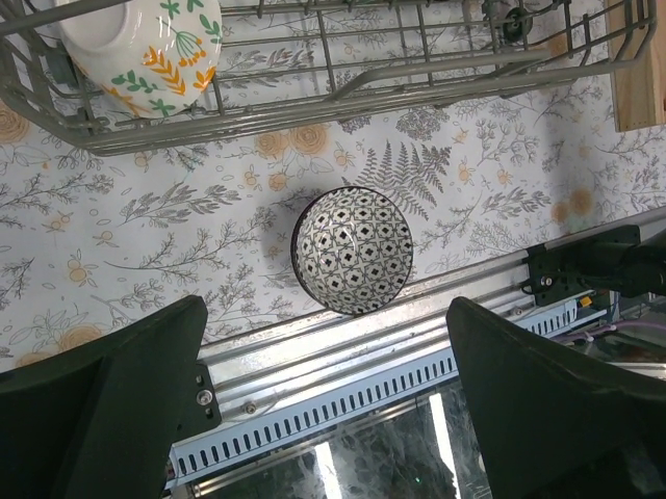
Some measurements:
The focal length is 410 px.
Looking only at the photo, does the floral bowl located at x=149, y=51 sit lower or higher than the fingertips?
Higher.
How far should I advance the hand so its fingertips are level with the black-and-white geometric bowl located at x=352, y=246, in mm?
155mm.
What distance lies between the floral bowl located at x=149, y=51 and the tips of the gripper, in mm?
220mm.
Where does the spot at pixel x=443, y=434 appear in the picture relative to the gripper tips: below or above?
Below.
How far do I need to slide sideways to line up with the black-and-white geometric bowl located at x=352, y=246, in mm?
Right: 19mm.
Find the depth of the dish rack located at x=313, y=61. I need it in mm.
410mm.
